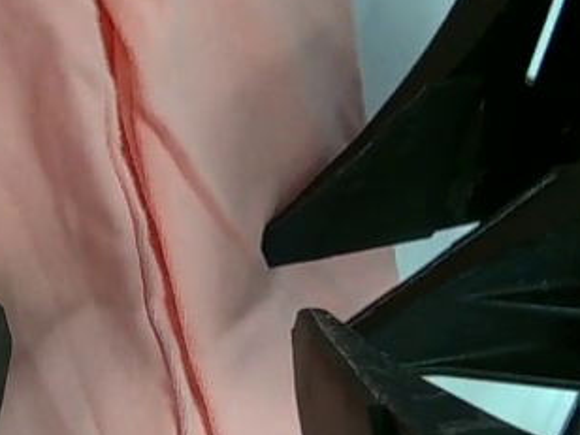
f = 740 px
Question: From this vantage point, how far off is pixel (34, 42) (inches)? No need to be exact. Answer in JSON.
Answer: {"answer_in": 6}

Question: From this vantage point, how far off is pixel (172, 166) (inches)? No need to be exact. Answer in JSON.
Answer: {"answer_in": 7}

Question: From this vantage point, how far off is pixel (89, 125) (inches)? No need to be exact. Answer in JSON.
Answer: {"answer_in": 6}

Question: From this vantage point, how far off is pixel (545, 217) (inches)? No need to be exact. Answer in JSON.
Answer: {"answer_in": 7}

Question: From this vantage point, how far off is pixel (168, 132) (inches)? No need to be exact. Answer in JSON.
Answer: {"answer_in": 7}

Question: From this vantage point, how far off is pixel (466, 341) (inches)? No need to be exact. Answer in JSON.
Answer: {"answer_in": 8}

